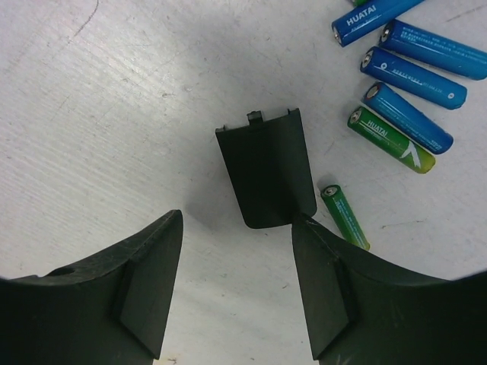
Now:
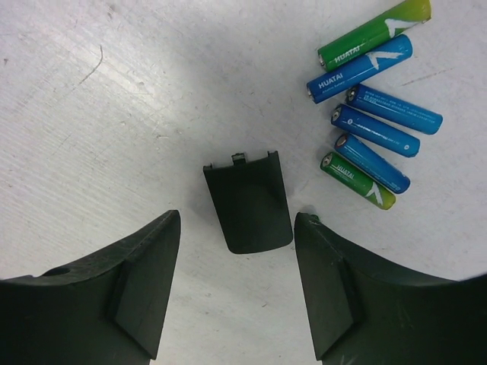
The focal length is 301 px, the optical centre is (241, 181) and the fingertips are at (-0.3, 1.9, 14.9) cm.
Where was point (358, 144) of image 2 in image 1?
[392, 95]
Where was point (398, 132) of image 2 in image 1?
[440, 79]
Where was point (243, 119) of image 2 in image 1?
[259, 70]
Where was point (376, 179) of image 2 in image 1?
[412, 137]
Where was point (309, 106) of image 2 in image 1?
[334, 52]
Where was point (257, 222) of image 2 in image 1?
[276, 191]
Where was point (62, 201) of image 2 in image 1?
[64, 174]
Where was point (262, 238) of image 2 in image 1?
[282, 210]
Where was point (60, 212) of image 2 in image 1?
[62, 186]
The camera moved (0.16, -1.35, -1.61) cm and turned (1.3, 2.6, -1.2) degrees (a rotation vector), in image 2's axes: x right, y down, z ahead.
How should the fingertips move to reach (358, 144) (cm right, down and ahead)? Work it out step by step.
Same point in image 1: (392, 95)
Lens distortion: small
With the camera's turn undone = (392, 95) rotated by (-1.3, -2.6, 1.2) degrees = (376, 107)
Disparity in y = 107 - 144 = -37 px
Pixels from centre = 107 - 181 = -74 px
Depth = (focal length * move down - pixels from centre * move ahead) / disparity = (301 * (-1.35) - (-74) * (-1.61)) / (-37) = (-406.35 - 119.14) / (-37) = -525.49 / (-37) = 14.2 cm
Right of the camera = (x - centre x) * depth / focal length = (358 - 241) * 14.2 / 301 = 5.5 cm
Down from the camera = (y - centre y) * depth / focal length = (144 - 181) * 14.2 / 301 = -1.7 cm
From the fingertips = (right, down, depth) - fingertips = (5.5, -1.7, 14.2) - (-0.3, 1.9, 14.9) = (5.8, -3.6, -0.7) cm
Would the fingertips close on that exact spot? no
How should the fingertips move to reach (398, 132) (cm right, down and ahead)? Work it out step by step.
Same point in image 1: (440, 79)
Lens distortion: small
With the camera's turn undone = (440, 79) rotated by (-1.3, -2.6, 1.2) degrees = (422, 93)
Disparity in y = 93 - 132 = -39 px
Pixels from centre = 93 - 181 = -88 px
Depth = (focal length * move down - pixels from centre * move ahead) / disparity = (301 * (-1.35) - (-88) * (-1.61)) / (-39) = (-406.35 - 141.68) / (-39) = -548.03 / (-39) = 14.1 cm
Right of the camera = (x - centre x) * depth / focal length = (398 - 241) * 14.1 / 301 = 7.4 cm
Down from the camera = (y - centre y) * depth / focal length = (132 - 181) * 14.1 / 301 = -2.3 cm
From the fingertips = (right, down, depth) - fingertips = (7.4, -2.3, 14.1) - (-0.3, 1.9, 14.9) = (7.7, -4.2, -0.8) cm
Would the fingertips close on that exact spot? no
